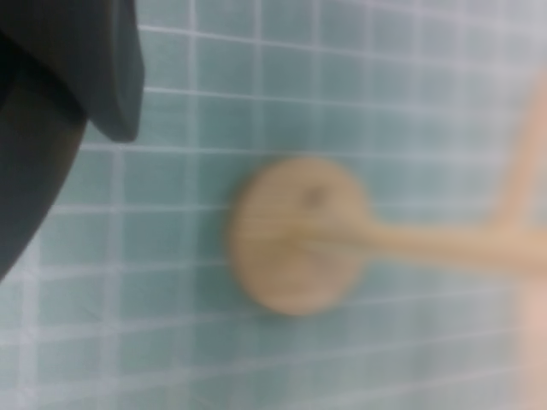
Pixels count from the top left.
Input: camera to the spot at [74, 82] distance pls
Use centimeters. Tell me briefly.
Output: 8.9 centimetres, roughly.
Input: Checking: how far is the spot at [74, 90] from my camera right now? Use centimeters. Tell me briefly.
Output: Approximately 9.2 centimetres.
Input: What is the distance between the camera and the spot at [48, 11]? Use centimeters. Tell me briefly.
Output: Somewhere near 7.0 centimetres.
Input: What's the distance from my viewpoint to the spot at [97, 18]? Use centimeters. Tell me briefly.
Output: Around 7.2 centimetres.
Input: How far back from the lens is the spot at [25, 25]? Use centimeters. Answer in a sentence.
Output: Its depth is about 7.4 centimetres.
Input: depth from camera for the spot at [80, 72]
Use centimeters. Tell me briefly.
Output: Approximately 8.6 centimetres.
